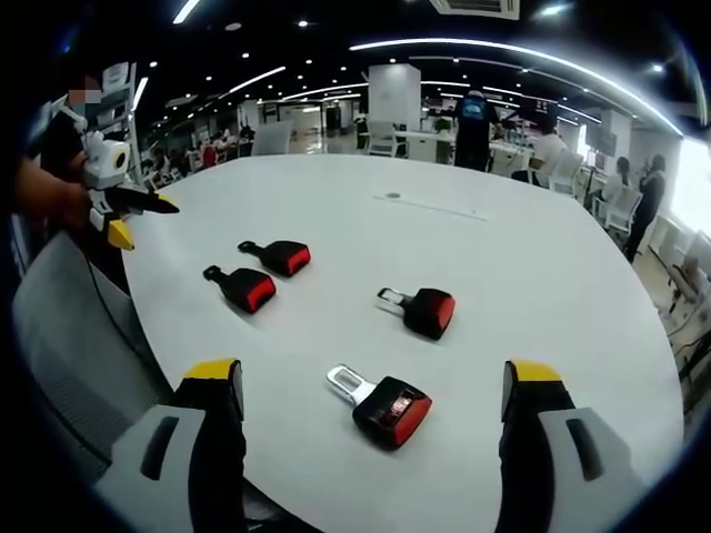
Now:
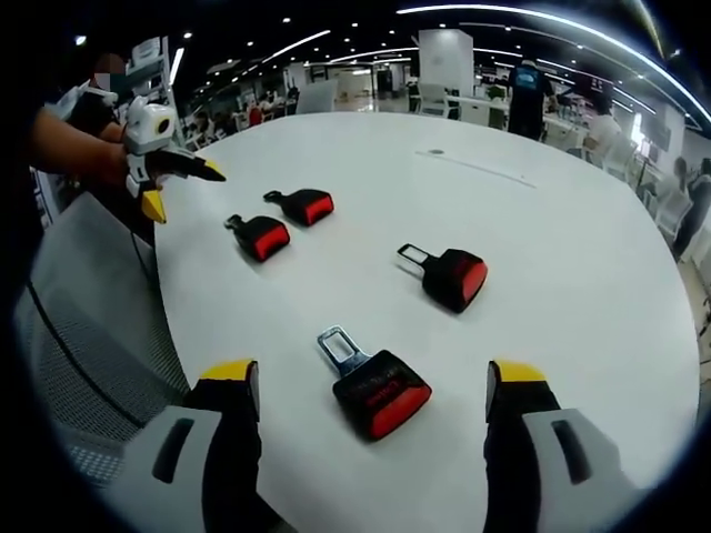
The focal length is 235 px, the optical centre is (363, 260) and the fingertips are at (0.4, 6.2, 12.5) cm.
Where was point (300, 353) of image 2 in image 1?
[312, 391]
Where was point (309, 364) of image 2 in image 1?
[323, 399]
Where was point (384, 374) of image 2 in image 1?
[393, 395]
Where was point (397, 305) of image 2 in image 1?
[384, 340]
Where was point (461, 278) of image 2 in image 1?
[436, 311]
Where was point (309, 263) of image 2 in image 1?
[297, 311]
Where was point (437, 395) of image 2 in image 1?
[436, 408]
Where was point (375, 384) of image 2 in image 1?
[388, 403]
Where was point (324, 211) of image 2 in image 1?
[303, 262]
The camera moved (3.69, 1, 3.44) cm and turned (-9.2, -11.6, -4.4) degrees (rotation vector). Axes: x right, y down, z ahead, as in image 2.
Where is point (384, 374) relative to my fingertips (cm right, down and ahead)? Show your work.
In image 1: (393, 395)
Lens distortion: large, but it mostly cancels out here
Without the rotation = (393, 395) rotated by (9.2, 11.6, 4.4) degrees = (430, 357)
Parallax in x = 430 - 384 = 46 px
Pixels from centre = 430 - 363 = 67 px
Depth = (focal length * move right - pixels from centre * move ahead) / parallax = (235 * 3.69 - 67 * 3.44) / 46 = (867.15 - 230.48) / 46 = 636.67 / 46 = 13.8 cm
Right of the camera ≈ 1.4 cm
Down from the camera ≈ 7.3 cm
From the fingertips = (right, down, depth) - fingertips = (1.4, 7.3, 13.8) - (0.4, 6.2, 12.5) = (1.0, 1.1, 1.3) cm
Between the fingers? maybe
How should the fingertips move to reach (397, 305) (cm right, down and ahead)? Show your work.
In image 1: (384, 340)
Lens distortion: small
Without the rotation = (384, 340) rotated by (9.2, 11.6, 4.4) degrees = (427, 305)
Parallax in x = 427 - 397 = 30 px
Pixels from centre = 427 - 363 = 64 px
Depth = (focal length * move right - pixels from centre * move ahead) / parallax = (235 * 3.69 - 64 * 3.44) / 30 = (867.15 - 220.16) / 30 = 646.99 / 30 = 21.6 cm
Right of the camera = (x - centre x) * depth / focal length = (397 - 363) * 21.6 / 235 = 3.1 cm
Down from the camera = (y - centre y) * depth / focal length = (305 - 260) * 21.6 / 235 = 4.1 cm
From the fingertips = (right, down, depth) - fingertips = (3.1, 4.1, 21.6) - (0.4, 6.2, 12.5) = (2.7, -2.1, 9.1) cm
Between the fingers? no
